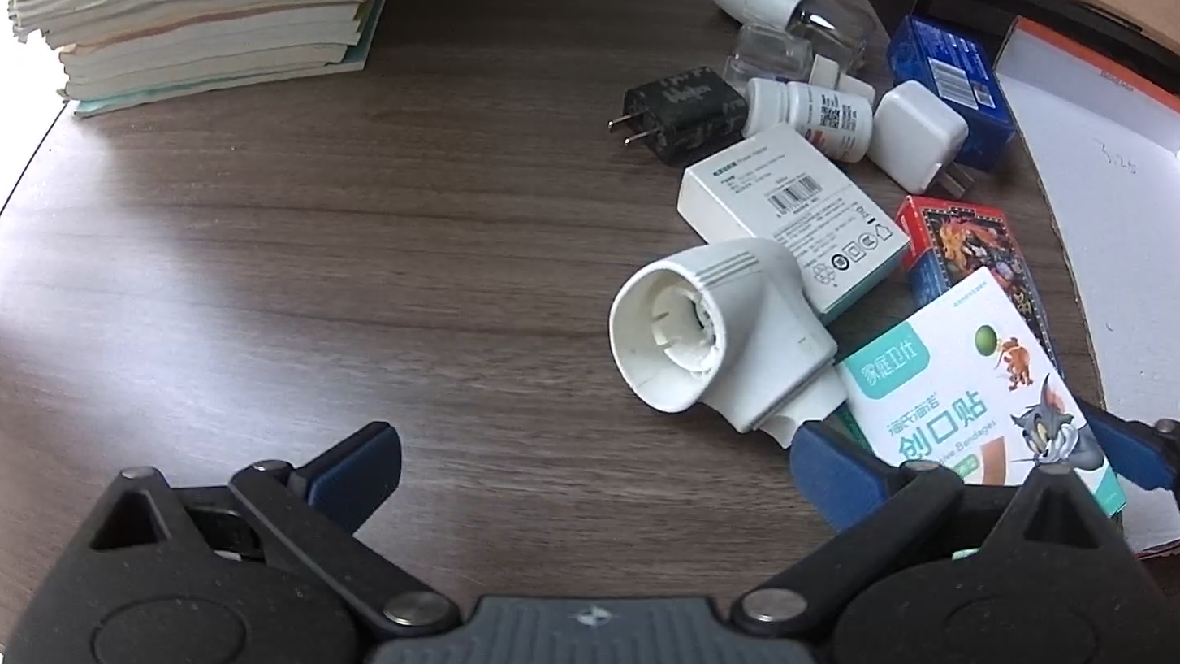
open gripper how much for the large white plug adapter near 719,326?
62 millimeters

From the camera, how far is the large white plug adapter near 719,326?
159 millimeters

